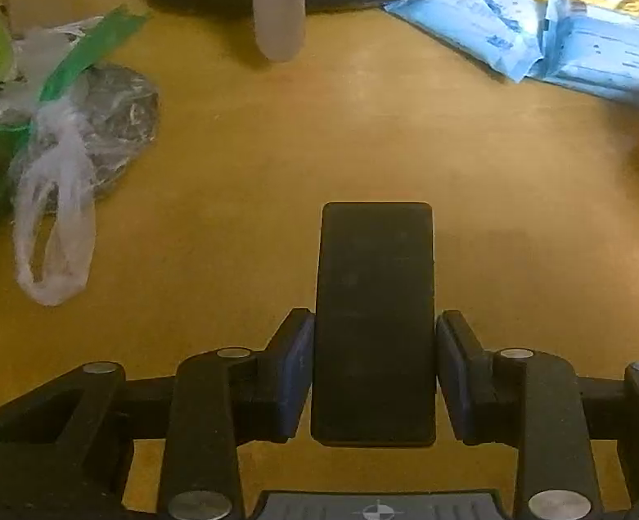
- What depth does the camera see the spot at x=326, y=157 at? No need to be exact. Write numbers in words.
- Thirty-eight centimetres.
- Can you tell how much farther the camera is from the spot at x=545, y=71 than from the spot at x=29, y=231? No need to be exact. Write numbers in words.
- Six centimetres.
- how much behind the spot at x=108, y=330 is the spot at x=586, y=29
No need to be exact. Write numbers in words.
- Six centimetres.
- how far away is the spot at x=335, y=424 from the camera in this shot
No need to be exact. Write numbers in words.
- Fourteen centimetres.
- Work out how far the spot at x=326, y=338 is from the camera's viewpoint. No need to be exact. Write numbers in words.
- Fourteen centimetres.
